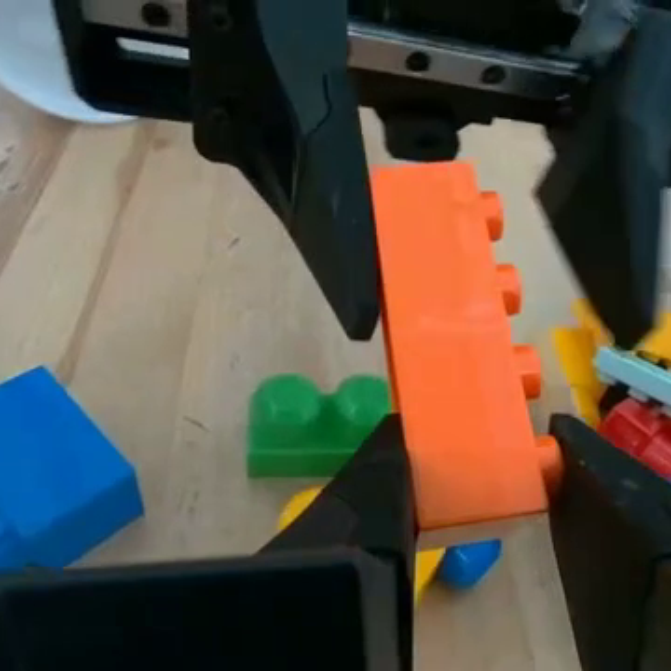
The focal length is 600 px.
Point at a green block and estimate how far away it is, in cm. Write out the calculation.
Location: (312, 427)
Edge pixels: (319, 392), (319, 476)
Span in pixels = 476 − 392 = 84 px
Real span ≈ 3.6 cm
Distance from the camera = focal length × real span ÷ span in pixels = 600 × 3.6 ÷ 84 = 25.7 cm
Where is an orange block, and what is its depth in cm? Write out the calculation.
Location: (465, 375)
Edge pixels: (389, 361), (510, 338)
Span in pixels = √((510 − 389)² + (361 − 338)²) = 123 px
Real span ≈ 2.0 cm
Distance from the camera = focal length × real span ÷ span in pixels = 600 × 2.0 ÷ 123 = 9.8 cm
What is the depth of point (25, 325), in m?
0.277
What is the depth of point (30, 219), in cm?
32.5
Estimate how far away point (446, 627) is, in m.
0.222
